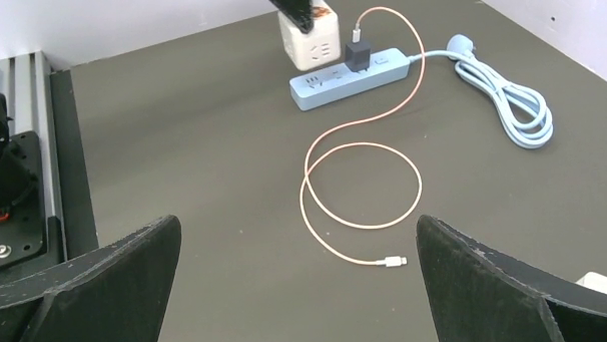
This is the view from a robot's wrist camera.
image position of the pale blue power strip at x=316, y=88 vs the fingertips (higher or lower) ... higher
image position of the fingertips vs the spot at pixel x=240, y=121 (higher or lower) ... lower
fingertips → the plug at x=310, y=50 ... 336 mm
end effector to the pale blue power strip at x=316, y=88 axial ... 342 mm
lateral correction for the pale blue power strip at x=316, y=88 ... 15 mm right
